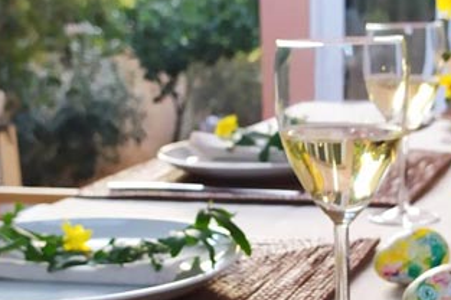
**Question:** Where along the depth axis is the white dinner plate @ 30,294, counting from the camera? Answer in a sentence.
**Answer:** Relative to the camera, the white dinner plate @ 30,294 sits at a depth of 96.4 centimetres.

**Question:** What's the camera's distance to the silver knife @ 196,192? Answer in a sentence.
**Answer:** From the lens, the silver knife @ 196,192 is about 138.5 centimetres away.

**Question:** For this image, determine the depth of the wine glass @ 339,170. Answer in a sentence.
**Answer:** The camera sees the wine glass @ 339,170 at a depth of 89.2 centimetres.

**Question:** Taking 60 centimetres as the threshold, is the burlap placemat @ 283,178 beyond it from the camera?
**Answer:** Yes

